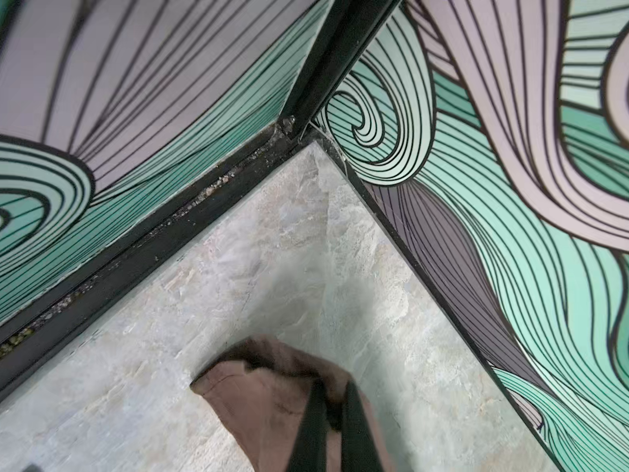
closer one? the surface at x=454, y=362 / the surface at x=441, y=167 The surface at x=441, y=167
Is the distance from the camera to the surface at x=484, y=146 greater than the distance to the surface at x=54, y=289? No
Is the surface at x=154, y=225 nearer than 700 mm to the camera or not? Yes
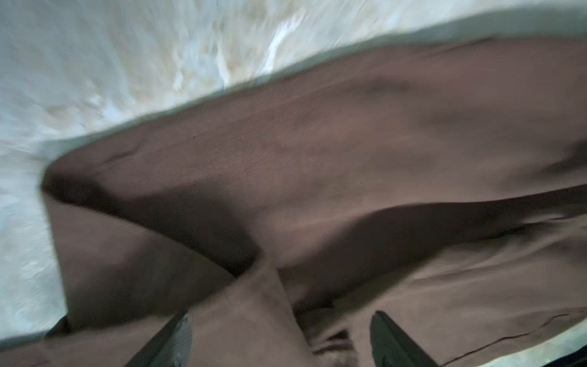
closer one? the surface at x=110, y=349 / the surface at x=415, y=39 The surface at x=110, y=349
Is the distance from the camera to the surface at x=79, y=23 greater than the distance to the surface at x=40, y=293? No
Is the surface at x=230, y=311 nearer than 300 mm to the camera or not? Yes
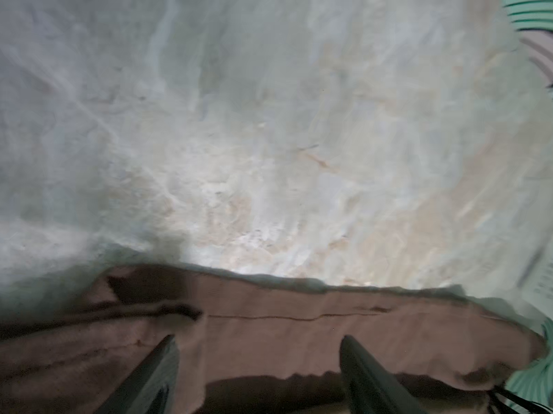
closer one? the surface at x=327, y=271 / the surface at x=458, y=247 The surface at x=327, y=271
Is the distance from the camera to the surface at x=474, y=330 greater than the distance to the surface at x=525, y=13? Yes
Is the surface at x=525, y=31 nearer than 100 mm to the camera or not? No
